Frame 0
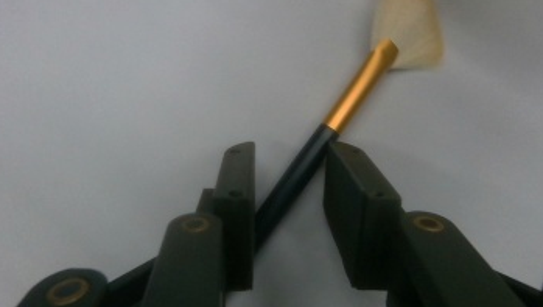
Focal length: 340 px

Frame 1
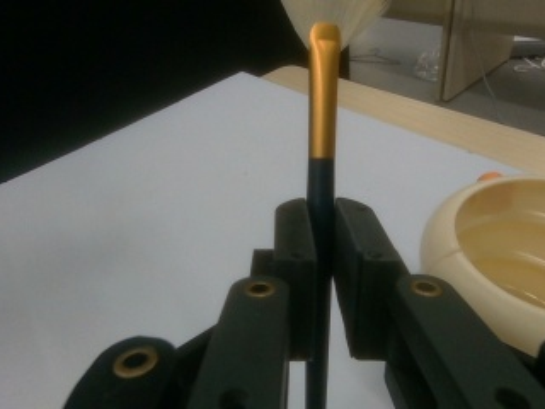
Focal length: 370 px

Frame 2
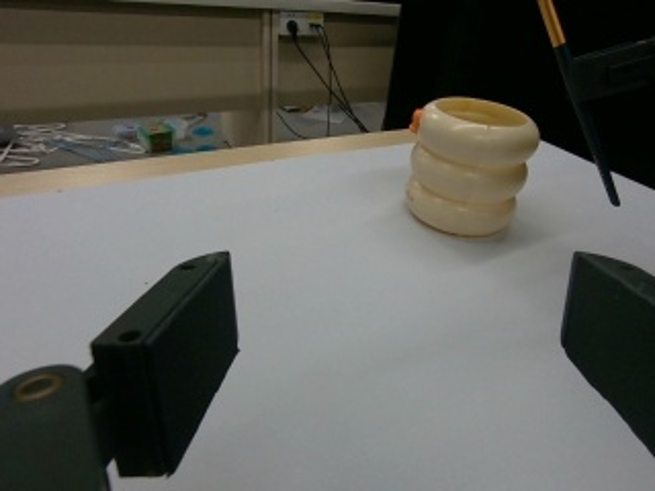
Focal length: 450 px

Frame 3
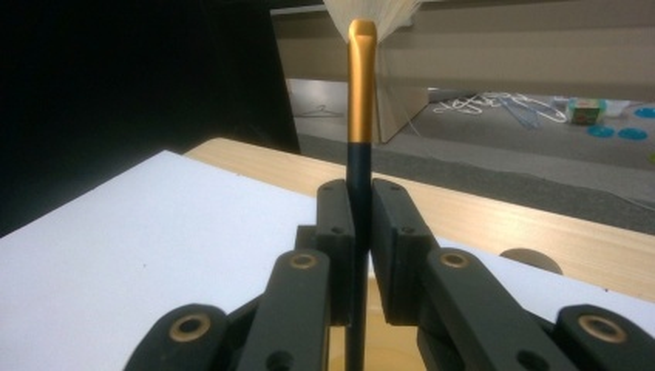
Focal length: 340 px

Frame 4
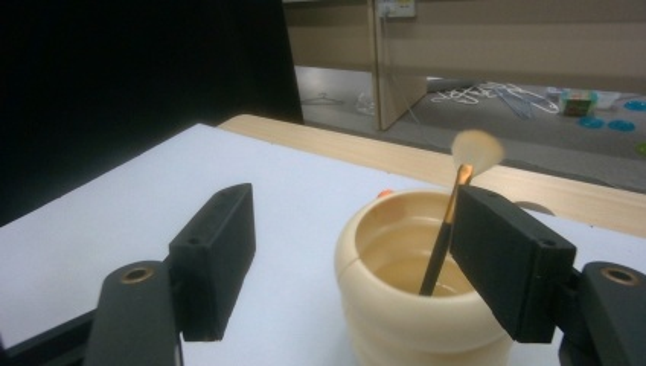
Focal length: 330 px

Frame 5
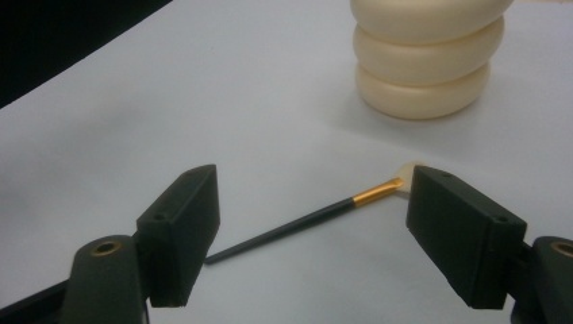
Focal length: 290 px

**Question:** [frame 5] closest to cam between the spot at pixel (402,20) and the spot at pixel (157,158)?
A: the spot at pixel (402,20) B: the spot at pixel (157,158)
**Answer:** A

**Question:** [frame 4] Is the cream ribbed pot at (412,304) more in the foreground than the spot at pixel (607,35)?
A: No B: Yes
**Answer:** B

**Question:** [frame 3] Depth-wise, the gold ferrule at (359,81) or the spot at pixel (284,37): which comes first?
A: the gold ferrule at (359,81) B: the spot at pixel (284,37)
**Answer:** A

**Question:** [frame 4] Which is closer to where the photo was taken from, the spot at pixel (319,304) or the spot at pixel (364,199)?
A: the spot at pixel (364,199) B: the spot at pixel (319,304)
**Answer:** B

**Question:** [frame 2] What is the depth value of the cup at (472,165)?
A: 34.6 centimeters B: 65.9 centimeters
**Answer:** A

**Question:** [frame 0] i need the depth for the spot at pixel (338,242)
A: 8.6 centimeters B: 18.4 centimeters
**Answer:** A

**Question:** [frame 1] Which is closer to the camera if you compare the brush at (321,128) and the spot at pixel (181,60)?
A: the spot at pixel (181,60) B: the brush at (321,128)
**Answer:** B

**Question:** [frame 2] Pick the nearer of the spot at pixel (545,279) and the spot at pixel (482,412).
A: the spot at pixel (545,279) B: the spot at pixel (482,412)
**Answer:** B

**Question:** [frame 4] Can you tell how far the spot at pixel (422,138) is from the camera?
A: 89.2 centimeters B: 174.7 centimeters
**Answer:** B

